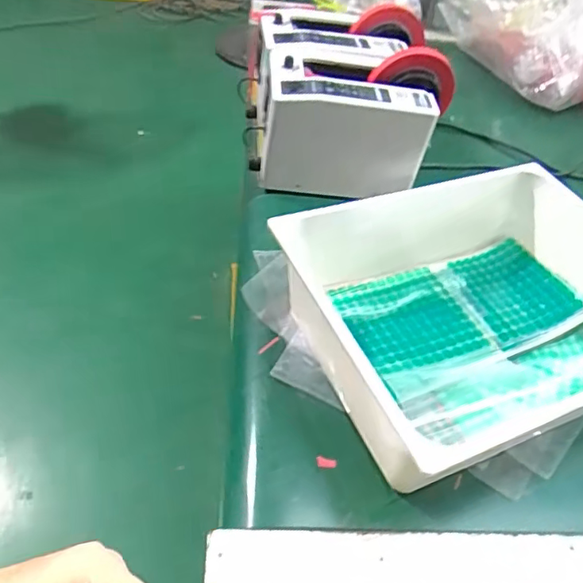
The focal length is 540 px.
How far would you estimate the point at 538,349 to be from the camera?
60.8 cm

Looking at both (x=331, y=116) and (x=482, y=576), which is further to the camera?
(x=331, y=116)

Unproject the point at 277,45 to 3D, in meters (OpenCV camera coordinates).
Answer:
(-0.019, -0.332, 0.731)

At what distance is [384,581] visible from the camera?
427 millimetres

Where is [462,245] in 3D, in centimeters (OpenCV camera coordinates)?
(21.5, -5.8, 68.0)

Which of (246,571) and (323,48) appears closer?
(246,571)

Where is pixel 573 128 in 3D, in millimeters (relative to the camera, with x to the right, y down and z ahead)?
(593, -343, 1137)

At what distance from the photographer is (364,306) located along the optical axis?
0.61 m

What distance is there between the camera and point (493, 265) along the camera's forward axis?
0.67 metres

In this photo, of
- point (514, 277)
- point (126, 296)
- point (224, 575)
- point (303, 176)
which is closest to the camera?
point (224, 575)

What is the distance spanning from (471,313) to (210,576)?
384mm

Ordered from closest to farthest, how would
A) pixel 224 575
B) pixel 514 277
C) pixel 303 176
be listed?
pixel 224 575
pixel 514 277
pixel 303 176

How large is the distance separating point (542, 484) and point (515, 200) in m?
0.34

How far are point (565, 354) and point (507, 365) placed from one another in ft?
0.29

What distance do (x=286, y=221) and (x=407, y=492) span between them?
27.4 cm

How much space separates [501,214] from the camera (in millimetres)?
677

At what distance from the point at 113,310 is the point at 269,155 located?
1.01 metres

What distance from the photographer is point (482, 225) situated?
0.68m

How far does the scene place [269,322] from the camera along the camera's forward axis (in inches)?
23.18

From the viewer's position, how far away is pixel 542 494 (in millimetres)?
489

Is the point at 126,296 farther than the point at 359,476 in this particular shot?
Yes

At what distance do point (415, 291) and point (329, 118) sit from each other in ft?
0.79

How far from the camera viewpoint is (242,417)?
0.54m
